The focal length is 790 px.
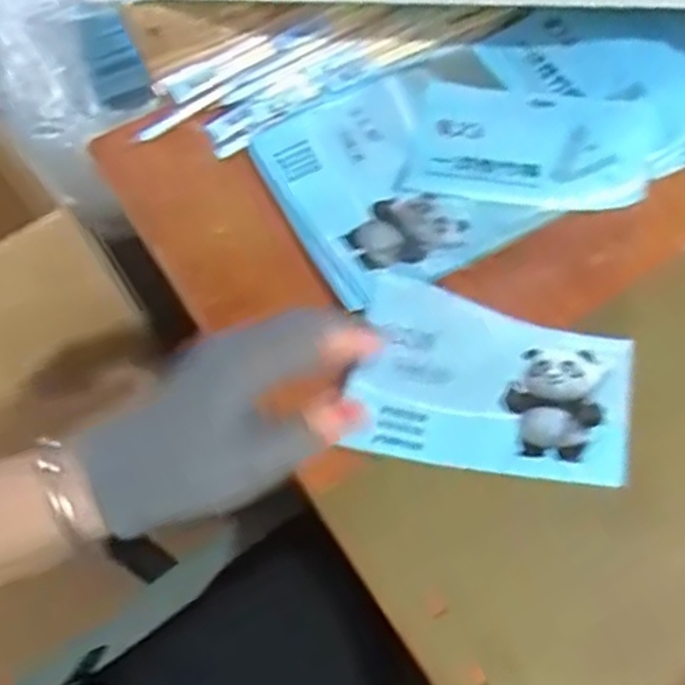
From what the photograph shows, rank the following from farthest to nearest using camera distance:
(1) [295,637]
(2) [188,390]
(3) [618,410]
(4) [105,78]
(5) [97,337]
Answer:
(4) [105,78] > (5) [97,337] > (1) [295,637] > (3) [618,410] > (2) [188,390]

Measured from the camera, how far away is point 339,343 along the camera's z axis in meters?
0.40

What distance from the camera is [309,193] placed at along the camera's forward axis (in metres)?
0.65

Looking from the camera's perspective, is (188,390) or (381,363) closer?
(188,390)

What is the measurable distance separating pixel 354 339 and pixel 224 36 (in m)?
0.41

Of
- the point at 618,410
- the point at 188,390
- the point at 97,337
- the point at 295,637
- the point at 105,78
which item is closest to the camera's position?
the point at 188,390

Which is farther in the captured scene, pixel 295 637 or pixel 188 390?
pixel 295 637

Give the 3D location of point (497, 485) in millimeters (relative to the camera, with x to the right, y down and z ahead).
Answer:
(105, 95, 516)

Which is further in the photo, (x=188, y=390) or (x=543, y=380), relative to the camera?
(x=543, y=380)

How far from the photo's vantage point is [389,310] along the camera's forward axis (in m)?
0.58

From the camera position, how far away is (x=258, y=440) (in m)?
0.39

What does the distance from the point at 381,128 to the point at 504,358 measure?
9.13 inches

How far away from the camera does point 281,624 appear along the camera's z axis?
23.26 inches

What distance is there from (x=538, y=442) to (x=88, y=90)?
2.257 feet

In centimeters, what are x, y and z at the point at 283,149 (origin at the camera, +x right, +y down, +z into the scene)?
(-4.3, -15.8, 66.7)

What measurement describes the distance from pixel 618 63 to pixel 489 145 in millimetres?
142

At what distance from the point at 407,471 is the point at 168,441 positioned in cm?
19.4

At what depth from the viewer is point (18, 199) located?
81.6cm

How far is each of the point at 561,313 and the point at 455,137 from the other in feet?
0.60

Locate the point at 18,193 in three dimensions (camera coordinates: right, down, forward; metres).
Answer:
(-0.294, -0.140, 0.808)

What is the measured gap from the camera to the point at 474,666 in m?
0.47

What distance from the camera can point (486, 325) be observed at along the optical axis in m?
0.57

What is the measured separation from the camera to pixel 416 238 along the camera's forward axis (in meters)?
0.61
